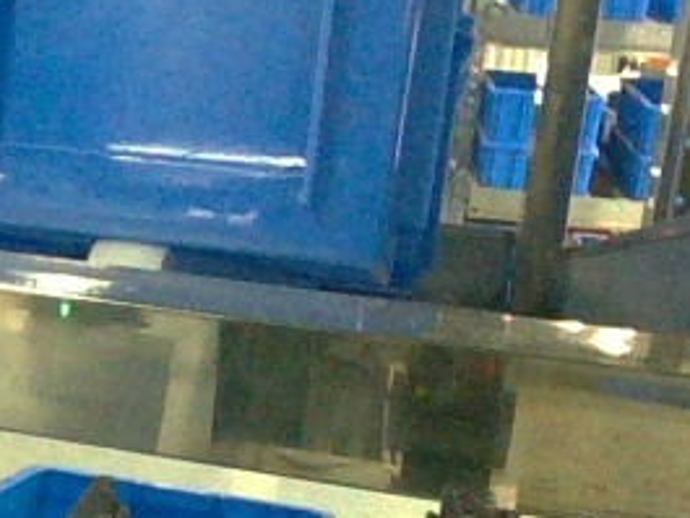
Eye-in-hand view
In the real scene, the spot at (212, 9) and the spot at (45, 245) are separated by 9 cm, point to point.
The camera sees the spot at (201, 269) at a depth of 31 cm.
Measured from the camera, the spot at (212, 9) is 30 cm away.
From the lens, the spot at (384, 285) is about 31 cm away.
Seen from the camera, the spot at (436, 63) lies at a depth of 31 cm.
The z-distance from the camera to the spot at (316, 24) is 30 cm.
The image puts the spot at (45, 245) at a depth of 31 cm.
